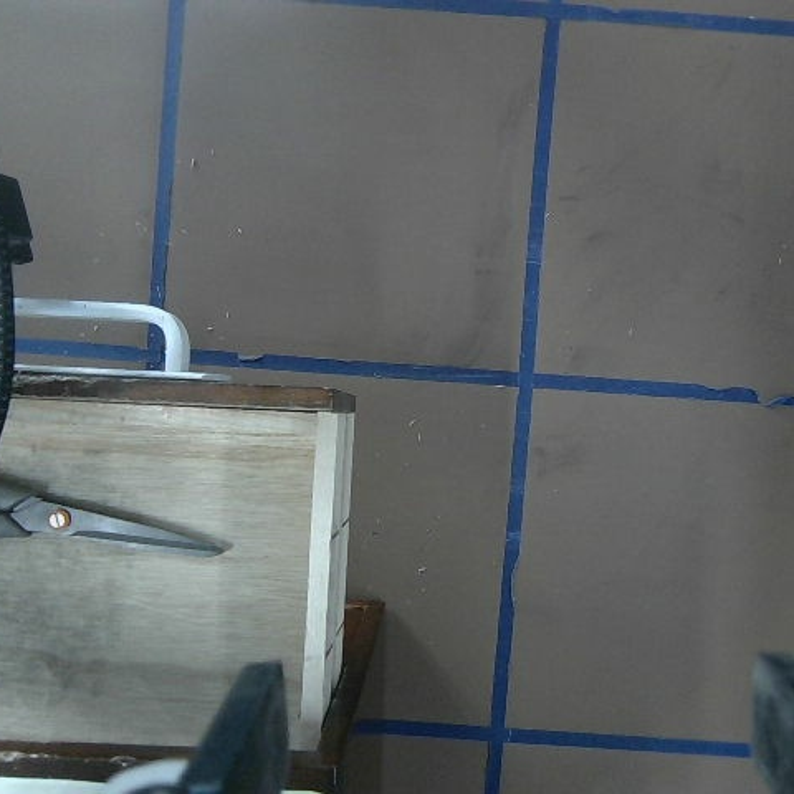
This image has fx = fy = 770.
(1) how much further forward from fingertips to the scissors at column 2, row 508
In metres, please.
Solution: 0.209 metres.
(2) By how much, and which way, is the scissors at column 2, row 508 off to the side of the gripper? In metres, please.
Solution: Left 0.235 metres.
